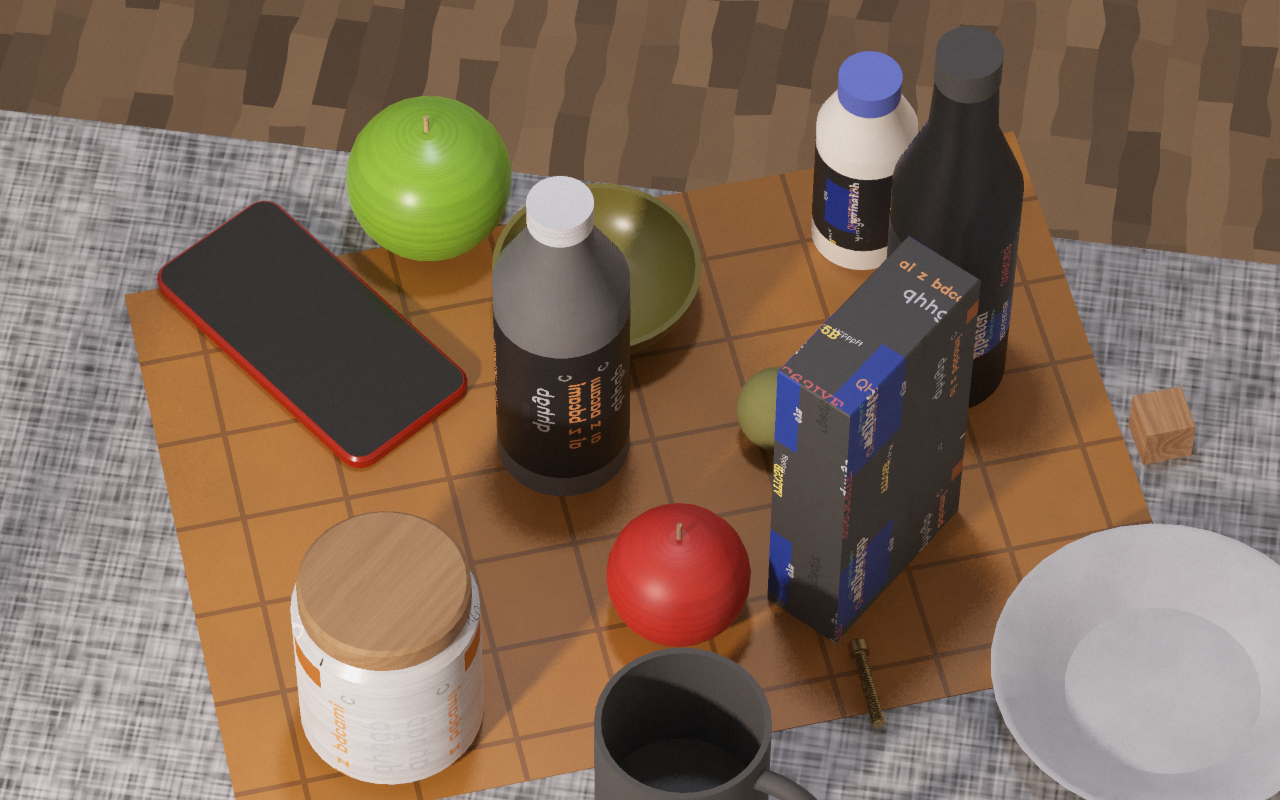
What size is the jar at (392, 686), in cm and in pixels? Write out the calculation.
Physical size: about 12.6 cm
Endpoints: (376, 512), (401, 782)
Size in pixels = sqrt((401 - 376)^2 + (782 - 512)^2) = 271 px
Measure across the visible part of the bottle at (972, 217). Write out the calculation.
Physical size: about 5.9 cm
Endpoints: (890, 209), (1020, 222)
Size in pixels = sqrt((1020 - 890)^2 + (222 - 209)^2) = 131 px
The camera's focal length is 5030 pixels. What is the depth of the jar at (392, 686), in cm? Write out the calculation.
Depth = focal length * physical size / size in pixels = 5030 * 12.6 / 271 = 233.9 cm
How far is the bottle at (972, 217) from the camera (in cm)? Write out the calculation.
Depth = focal length * physical size / size in pixels = 5030 * 5.9 / 131 = 226.5 cm
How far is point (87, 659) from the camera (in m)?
2.301
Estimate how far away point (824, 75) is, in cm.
337.9
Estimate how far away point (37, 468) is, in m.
2.363
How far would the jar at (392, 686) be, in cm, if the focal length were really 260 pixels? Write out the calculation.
Depth = focal length * physical size / size in pixels = 260 * 12.6 / 271 = 12.1 cm
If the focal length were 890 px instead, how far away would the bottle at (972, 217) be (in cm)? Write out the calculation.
Depth = focal length * physical size / size in pixels = 890 * 5.9 / 131 = 40.1 cm
